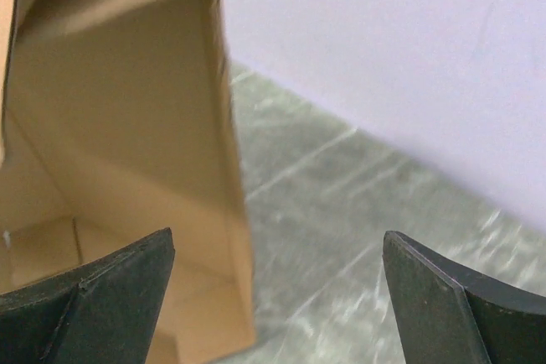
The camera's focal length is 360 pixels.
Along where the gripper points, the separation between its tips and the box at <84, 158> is 4 inches.
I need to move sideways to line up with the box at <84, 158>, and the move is 6 inches to the left.
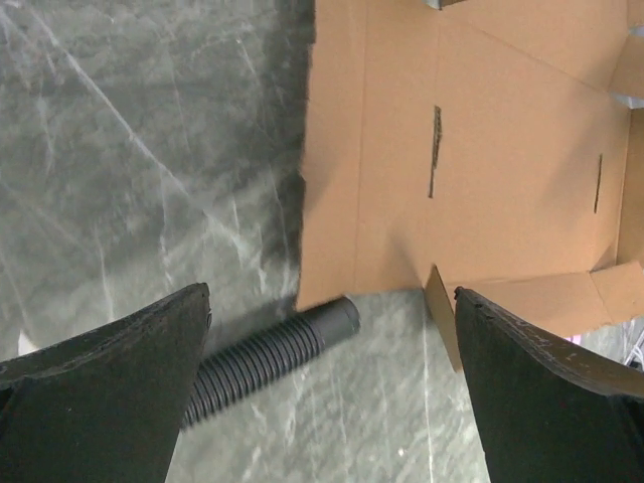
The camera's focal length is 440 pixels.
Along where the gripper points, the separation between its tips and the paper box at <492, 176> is 7 inches.
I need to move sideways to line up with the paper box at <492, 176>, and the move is 5 inches to the right.
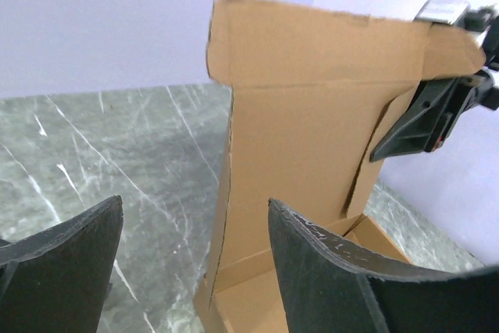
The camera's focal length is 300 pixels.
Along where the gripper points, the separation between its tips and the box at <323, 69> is 5 inches.
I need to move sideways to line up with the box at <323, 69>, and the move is 4 inches to the right.
